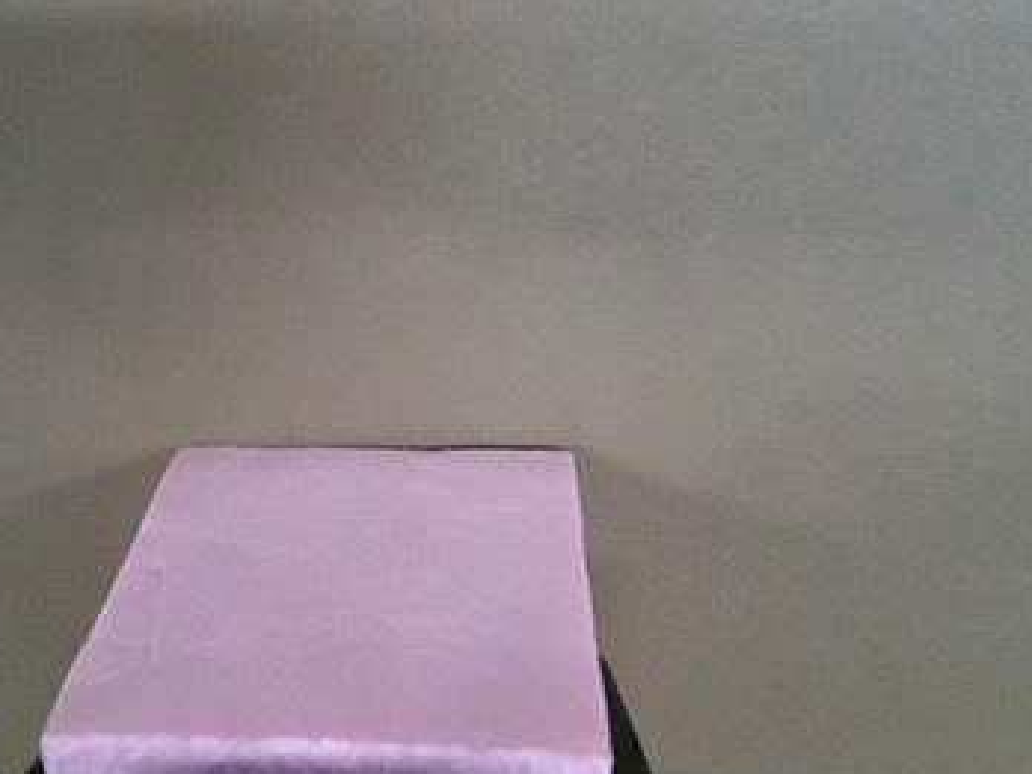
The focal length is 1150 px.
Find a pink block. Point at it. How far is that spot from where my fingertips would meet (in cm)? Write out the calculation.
Where the fingertips would meet: pixel (358, 704), depth ≈ 16.4 cm
Pink block: pixel (324, 748), depth ≈ 11.3 cm
Ahead = object depth − fingertip depth = 11.3 − 16.4 = -5.1 cm
Right of the fingertips ≈ 0.0 cm
Down from the fingertips ≈ -1.4 cm
Total distance = √(ahead² + right² + down²) = √((-5.1)² + 0.0² + (-1.4)²) = 5.3 cm
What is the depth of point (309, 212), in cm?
16.5
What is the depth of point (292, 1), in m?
0.156
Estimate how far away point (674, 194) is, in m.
0.166
